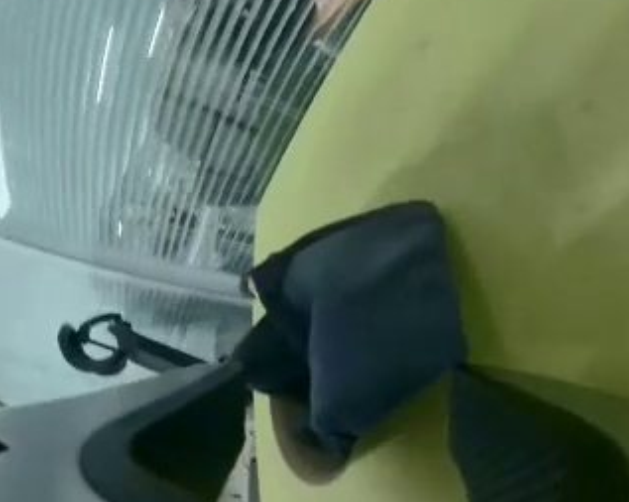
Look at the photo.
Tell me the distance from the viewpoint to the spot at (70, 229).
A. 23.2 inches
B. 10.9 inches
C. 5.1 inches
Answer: A. 23.2 inches
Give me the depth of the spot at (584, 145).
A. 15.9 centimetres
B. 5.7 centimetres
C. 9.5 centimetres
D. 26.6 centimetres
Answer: C. 9.5 centimetres
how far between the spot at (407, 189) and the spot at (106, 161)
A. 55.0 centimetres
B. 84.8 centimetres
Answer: A. 55.0 centimetres
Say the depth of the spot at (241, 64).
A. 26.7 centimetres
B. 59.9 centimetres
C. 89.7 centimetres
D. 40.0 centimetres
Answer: D. 40.0 centimetres
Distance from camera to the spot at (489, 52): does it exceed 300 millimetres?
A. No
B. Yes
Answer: A. No
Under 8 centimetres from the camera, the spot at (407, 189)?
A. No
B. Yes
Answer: A. No
